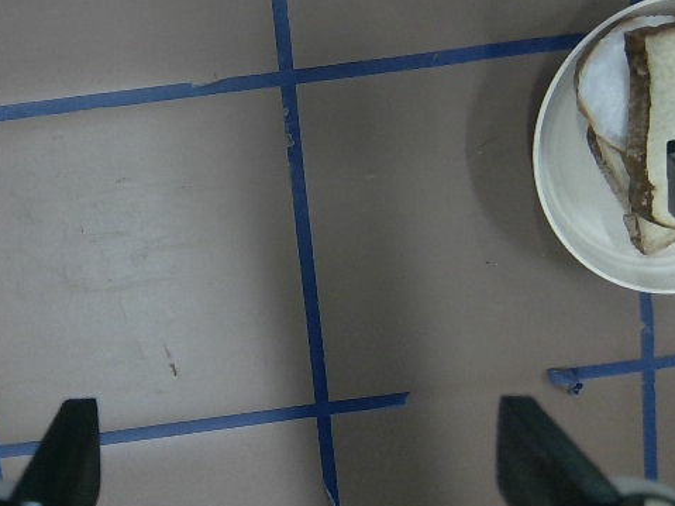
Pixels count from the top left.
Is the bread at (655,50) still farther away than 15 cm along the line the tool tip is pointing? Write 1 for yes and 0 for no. 1
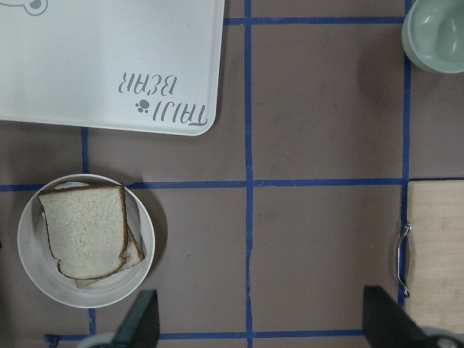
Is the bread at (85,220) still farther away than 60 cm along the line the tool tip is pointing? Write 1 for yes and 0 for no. 0
